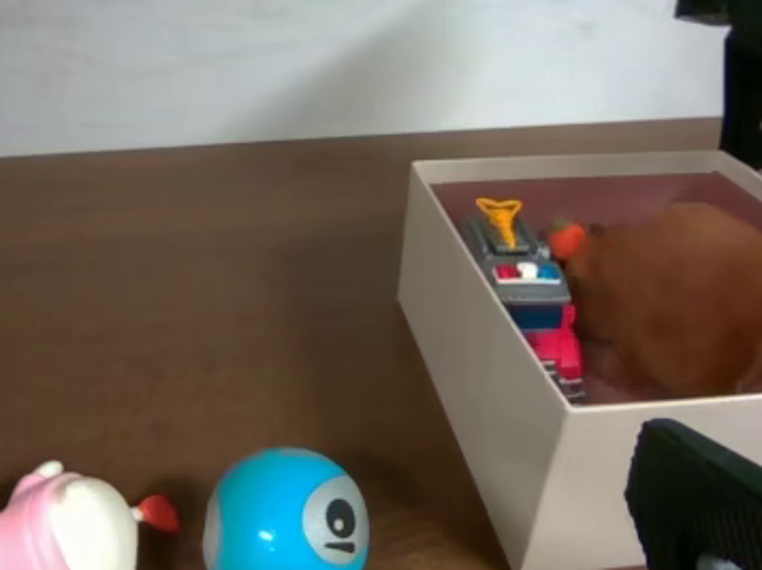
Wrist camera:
(1) From which side of the photo should a sideways-moving cover start so that the brown plush stays visible longer than the blue ball, right or left?
Solution: Left.
(2) To line up the gripper with the brown plush, which way, left or right, should the gripper be moved in the camera's view?
Solution: Right.
(3) Were the pink duck toy swapped with the blue ball, would the pink duck toy move toward the left side of the frame?
Solution: No.
(4) From the camera's view, if the gripper moved a little rightward, would the space between it and the pink duck toy get larger or smaller?
Solution: Larger.
(5) Compared with the blue ball, does the brown plush need the focus ring turned more toward minimum focus?
Solution: No.
(6) At a constant speed, which of the brown plush or the blue ball would the camera reach sooner if heading straight for it?
Solution: The blue ball.
